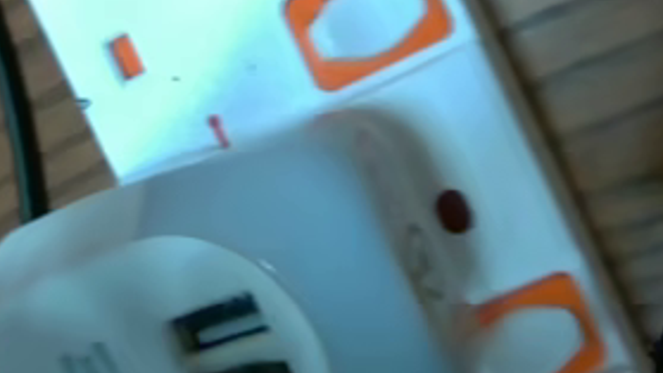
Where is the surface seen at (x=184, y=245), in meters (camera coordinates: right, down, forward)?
(-0.018, 0.007, 0.092)

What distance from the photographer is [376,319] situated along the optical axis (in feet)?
0.296

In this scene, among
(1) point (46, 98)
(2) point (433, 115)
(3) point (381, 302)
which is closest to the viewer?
(3) point (381, 302)

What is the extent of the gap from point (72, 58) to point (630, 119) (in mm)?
94

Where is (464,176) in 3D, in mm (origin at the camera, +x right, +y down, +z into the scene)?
(19, -2, 116)

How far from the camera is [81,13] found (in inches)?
4.97

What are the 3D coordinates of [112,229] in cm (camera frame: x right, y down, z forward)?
(-2.8, 0.5, 9.9)

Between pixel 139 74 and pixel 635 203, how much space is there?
0.279 ft

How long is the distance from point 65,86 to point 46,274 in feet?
0.234

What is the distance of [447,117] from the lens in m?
0.115

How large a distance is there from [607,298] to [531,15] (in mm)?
46

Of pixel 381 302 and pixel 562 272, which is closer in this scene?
pixel 381 302

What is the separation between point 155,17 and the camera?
122mm

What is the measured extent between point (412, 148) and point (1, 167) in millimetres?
108

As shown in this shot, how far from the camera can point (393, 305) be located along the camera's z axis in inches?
3.57

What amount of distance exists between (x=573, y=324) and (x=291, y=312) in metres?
0.051

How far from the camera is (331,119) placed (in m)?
0.108

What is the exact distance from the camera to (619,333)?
0.402 ft

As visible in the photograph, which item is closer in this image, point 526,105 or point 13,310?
point 13,310

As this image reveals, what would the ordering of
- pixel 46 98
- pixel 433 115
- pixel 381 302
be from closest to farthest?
pixel 381 302
pixel 433 115
pixel 46 98

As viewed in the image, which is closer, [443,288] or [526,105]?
[443,288]

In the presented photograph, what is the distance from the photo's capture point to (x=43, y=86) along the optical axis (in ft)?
0.536

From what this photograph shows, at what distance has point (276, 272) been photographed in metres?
0.089
